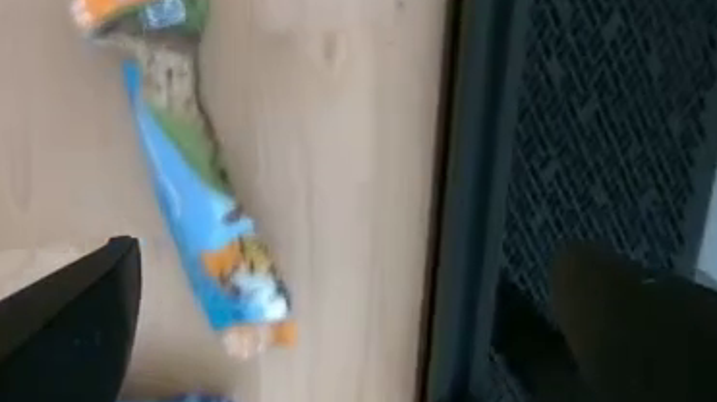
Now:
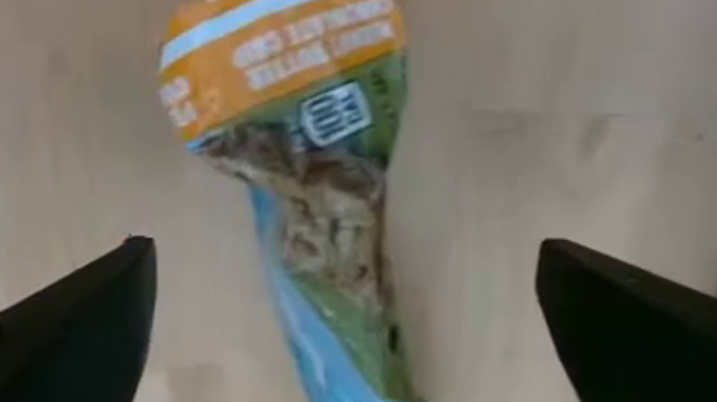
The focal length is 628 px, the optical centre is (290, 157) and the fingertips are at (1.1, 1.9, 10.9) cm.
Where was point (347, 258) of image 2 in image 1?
[178, 93]
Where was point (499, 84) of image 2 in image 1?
[270, 15]
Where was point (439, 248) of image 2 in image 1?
[251, 130]
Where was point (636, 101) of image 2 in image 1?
[349, 21]
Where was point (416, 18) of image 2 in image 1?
out of view
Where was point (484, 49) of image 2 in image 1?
out of view
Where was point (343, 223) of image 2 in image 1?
[174, 71]
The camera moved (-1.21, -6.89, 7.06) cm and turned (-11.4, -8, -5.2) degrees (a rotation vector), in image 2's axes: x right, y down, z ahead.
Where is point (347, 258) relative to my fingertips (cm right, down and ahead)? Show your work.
Same point in image 1: (178, 93)
Lens distortion: small
With the camera's turn undone = (178, 93) rotated by (11.4, 8, 5.2) degrees = (276, -42)
Shift in y = -42 - 258 = -300 px
Pixels from centre = -42 - 157 = -199 px
Depth = (focal length * move down - pixels from centre * move ahead) / shift = (628 * (-6.89) - (-199) * 7.06) / (-300) = (-4326.92 - (-1404.94)) / (-300) = -2921.98 / (-300) = 9.7 cm
Right of the camera = (x - centre x) * depth / focal length = (347 - 290) * 9.7 / 628 = 0.9 cm
Down from the camera = (y - centre y) * depth / focal length = (258 - 157) * 9.7 / 628 = 1.6 cm
From the fingertips = (right, down, depth) - fingertips = (0.9, 1.6, 9.7) - (1.1, 1.9, 10.9) = (-0.2, -0.3, -1.2) cm
Between the fingers? yes
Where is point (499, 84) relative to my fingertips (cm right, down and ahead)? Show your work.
Same point in image 1: (270, 15)
Lens distortion: small
With the camera's turn undone = (270, 15) rotated by (11.4, 8, 5.2) degrees = (380, -123)
Shift in y = -123 - 84 = -207 px
Pixels from centre = -123 - 157 = -280 px
Depth = (focal length * move down - pixels from centre * move ahead) / shift = (628 * (-6.89) - (-280) * 7.06) / (-207) = (-4326.92 - (-1976.8)) / (-207) = -2350.12 / (-207) = 11.4 cm
Right of the camera = (x - centre x) * depth / focal length = (499 - 290) * 11.4 / 628 = 3.8 cm
Down from the camera = (y - centre y) * depth / focal length = (84 - 157) * 11.4 / 628 = -1.3 cm
From the fingertips = (right, down, depth) - fingertips = (3.8, -1.3, 11.4) - (1.1, 1.9, 10.9) = (2.7, -3.2, 0.5) cm
Between the fingers? no
